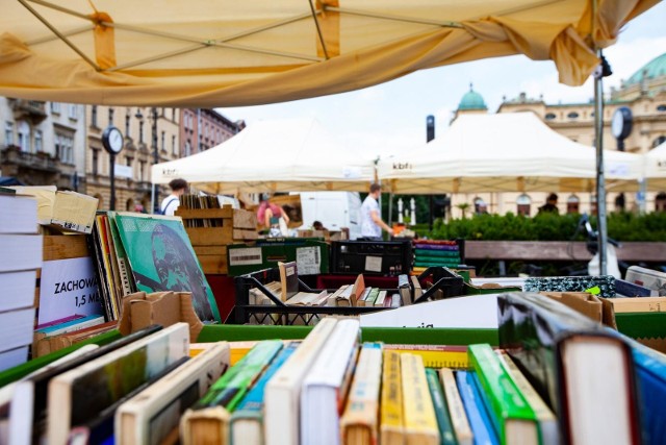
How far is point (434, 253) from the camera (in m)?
4.035
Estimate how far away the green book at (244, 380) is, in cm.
81.3
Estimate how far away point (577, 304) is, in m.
1.196
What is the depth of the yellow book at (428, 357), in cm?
114.5
